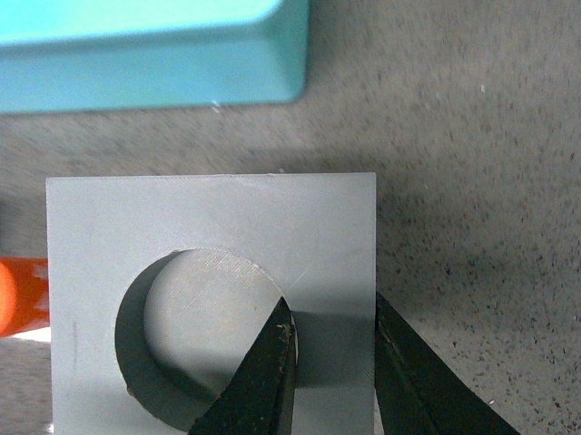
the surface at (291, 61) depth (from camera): 197 mm
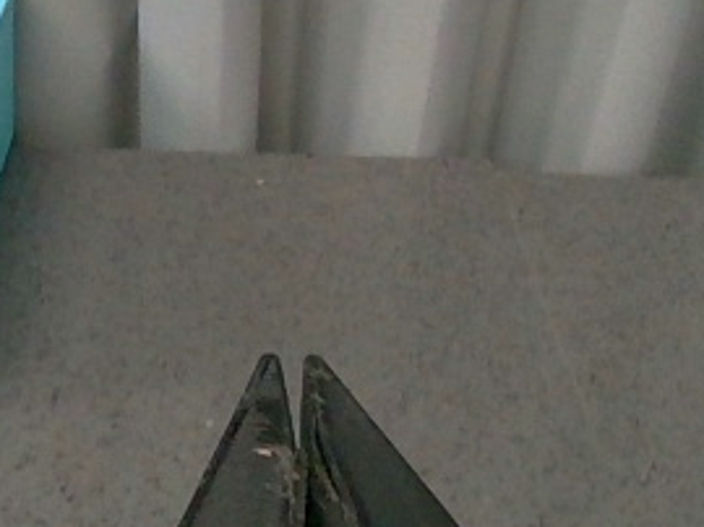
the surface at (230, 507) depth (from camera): 78 mm
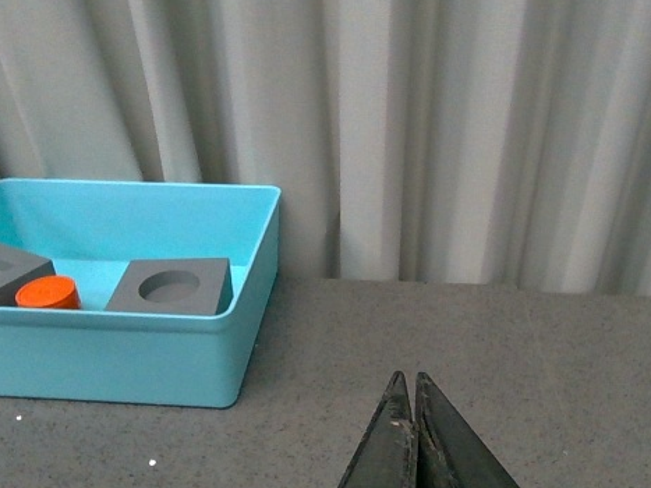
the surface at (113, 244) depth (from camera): 657 mm
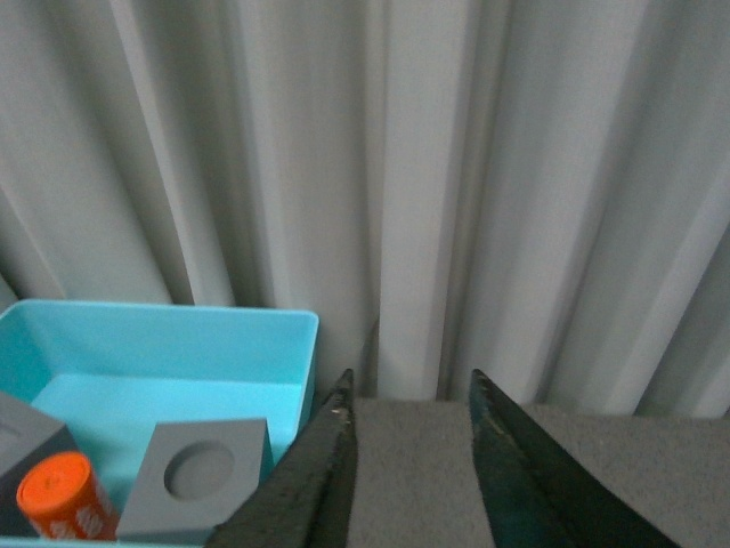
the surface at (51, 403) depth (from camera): 487 mm
